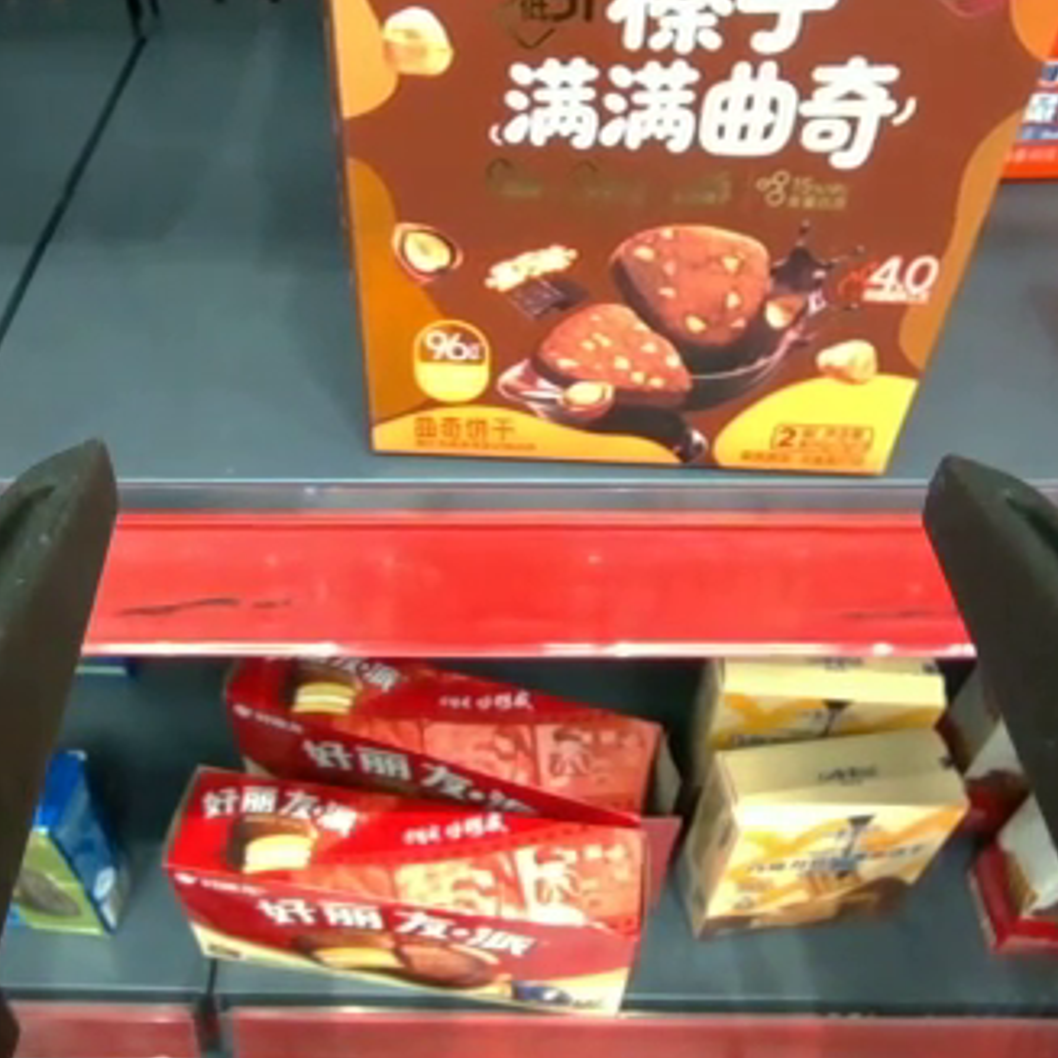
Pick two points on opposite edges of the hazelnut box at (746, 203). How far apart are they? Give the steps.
True span ~ 13.0 cm
Edges: (347, 203), (991, 203)
Apparent span = 991 - 347 = 644 px
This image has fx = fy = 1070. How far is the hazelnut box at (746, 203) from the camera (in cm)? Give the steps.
Depth = focal length * true span / apparent span = 1070 * 13.0 / 644 = 21.6 cm
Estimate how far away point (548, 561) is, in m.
0.28
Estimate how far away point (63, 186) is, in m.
0.39
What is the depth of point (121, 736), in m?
0.68
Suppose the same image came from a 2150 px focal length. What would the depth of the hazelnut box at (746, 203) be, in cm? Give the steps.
Depth = focal length * true span / apparent span = 2150 * 13.0 / 644 = 43.4 cm
